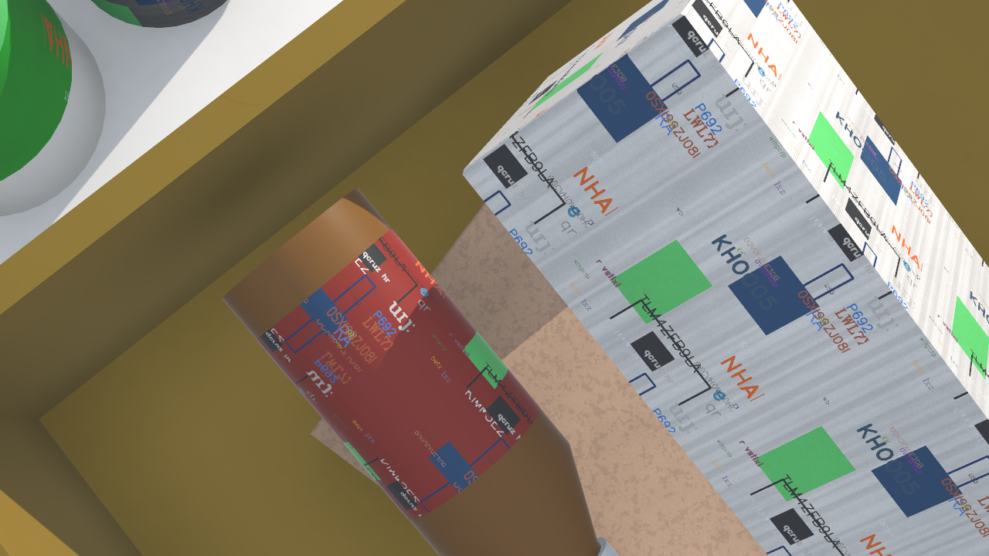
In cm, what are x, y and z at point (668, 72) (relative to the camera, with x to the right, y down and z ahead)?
(3.8, -4.5, 31.3)

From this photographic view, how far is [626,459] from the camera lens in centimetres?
44.0

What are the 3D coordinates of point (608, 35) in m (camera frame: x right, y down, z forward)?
(0.030, -0.064, 0.378)

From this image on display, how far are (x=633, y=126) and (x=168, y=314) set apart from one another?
0.214 meters

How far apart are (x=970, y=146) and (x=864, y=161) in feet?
0.524

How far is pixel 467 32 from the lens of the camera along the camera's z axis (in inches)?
17.32

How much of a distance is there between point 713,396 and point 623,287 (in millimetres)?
35

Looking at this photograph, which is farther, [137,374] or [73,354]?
[137,374]

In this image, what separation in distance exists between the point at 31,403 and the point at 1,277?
0.099 m

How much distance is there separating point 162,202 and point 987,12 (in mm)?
293

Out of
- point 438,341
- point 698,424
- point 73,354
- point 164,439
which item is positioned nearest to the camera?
point 698,424

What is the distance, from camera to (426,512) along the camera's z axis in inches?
15.58

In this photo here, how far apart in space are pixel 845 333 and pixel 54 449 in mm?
266

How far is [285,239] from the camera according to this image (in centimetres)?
48.4

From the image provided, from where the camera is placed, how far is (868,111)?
1.210 feet

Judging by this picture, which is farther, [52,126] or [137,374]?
[137,374]

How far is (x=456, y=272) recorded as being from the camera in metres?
0.448

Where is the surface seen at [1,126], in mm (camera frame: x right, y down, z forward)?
(-143, -44, 417)

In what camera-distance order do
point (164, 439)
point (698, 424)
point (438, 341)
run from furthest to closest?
point (164, 439) > point (438, 341) > point (698, 424)

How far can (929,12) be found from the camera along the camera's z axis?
1.626ft

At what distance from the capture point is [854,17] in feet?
1.625

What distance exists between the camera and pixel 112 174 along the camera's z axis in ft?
1.610

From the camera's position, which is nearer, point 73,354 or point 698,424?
point 698,424
